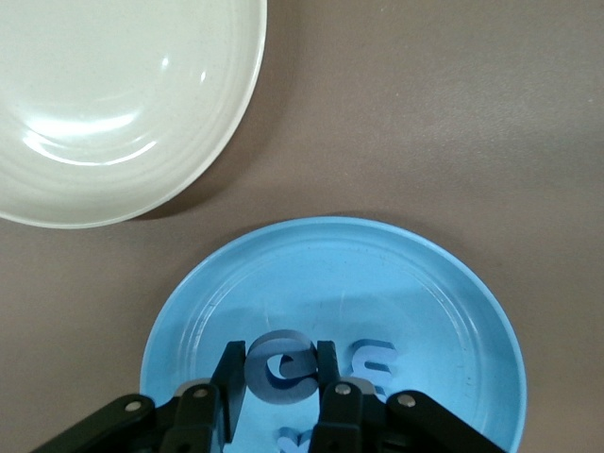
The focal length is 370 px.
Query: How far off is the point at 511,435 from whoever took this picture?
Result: 18.7 centimeters.
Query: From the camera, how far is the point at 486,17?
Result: 17.9 centimeters.
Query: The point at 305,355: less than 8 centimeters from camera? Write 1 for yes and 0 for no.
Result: 0
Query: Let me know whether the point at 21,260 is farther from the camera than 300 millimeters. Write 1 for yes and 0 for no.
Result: 0
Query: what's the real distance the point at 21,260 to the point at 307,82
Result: 19.1 centimeters.
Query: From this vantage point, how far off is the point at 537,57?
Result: 18.1 centimeters.
